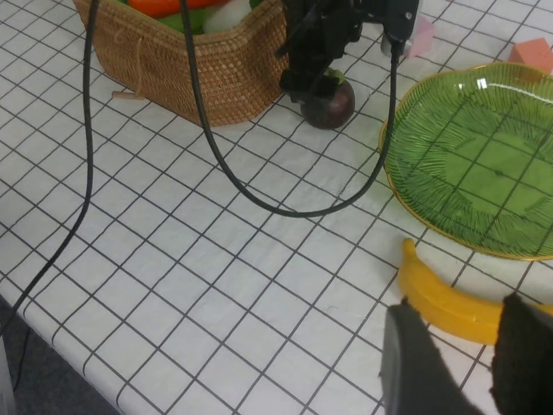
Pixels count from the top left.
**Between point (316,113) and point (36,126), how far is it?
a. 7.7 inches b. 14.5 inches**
b

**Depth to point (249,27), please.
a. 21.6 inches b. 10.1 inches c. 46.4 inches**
a

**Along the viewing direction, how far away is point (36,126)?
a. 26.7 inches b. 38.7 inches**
a

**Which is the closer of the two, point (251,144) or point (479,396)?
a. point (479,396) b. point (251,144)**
a

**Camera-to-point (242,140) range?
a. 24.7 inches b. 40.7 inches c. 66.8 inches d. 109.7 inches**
a

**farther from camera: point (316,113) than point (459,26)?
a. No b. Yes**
a

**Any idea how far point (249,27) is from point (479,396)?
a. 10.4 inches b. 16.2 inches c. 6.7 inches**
b

